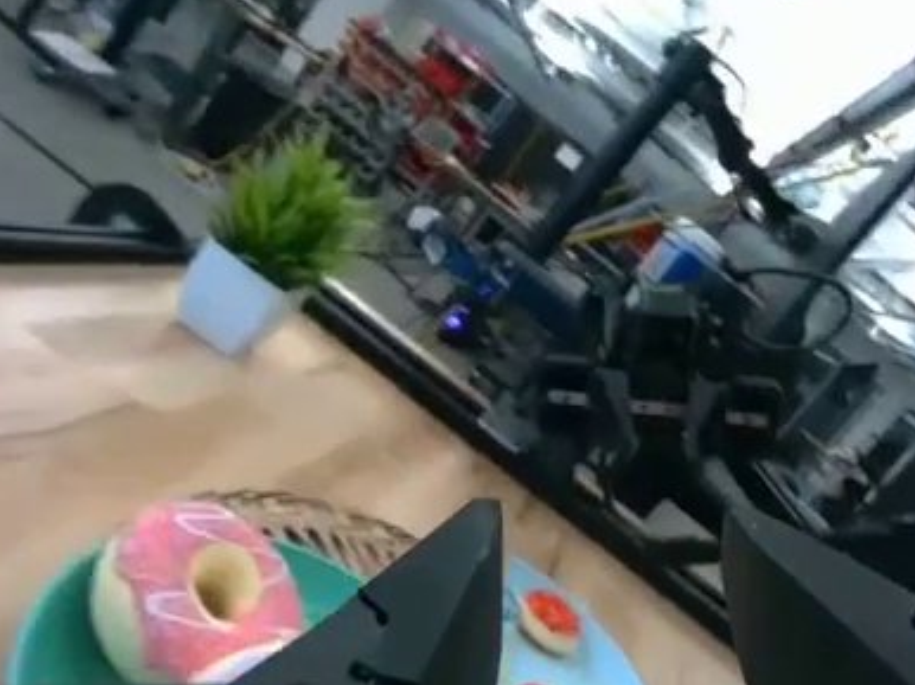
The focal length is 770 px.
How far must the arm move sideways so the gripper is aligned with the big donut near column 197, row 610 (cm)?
left: 12.4

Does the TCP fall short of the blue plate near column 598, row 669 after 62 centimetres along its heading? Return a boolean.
false

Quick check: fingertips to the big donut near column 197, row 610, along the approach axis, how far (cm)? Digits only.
10.9

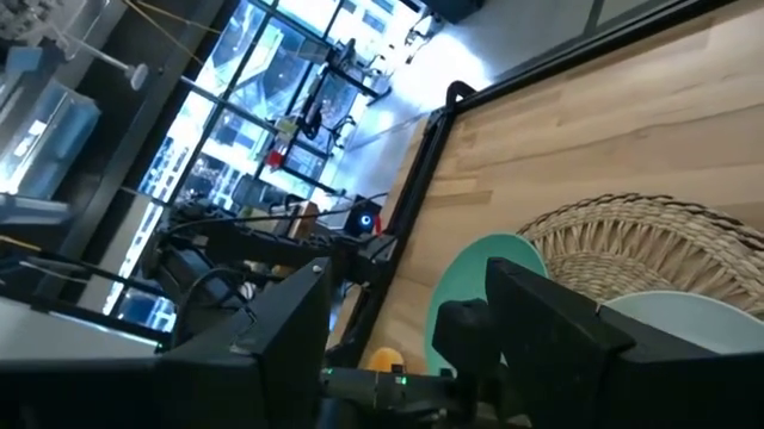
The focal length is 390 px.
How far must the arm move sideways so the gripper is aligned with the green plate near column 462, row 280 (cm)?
right: 9.9

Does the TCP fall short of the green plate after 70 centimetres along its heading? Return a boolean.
false

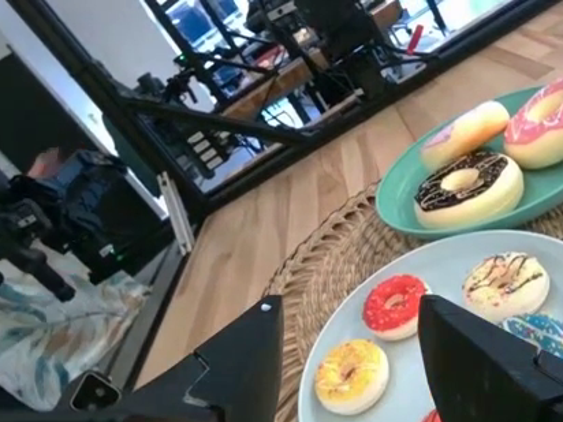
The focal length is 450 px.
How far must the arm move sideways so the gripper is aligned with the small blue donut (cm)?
right: 10.1

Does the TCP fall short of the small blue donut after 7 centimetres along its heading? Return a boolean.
true

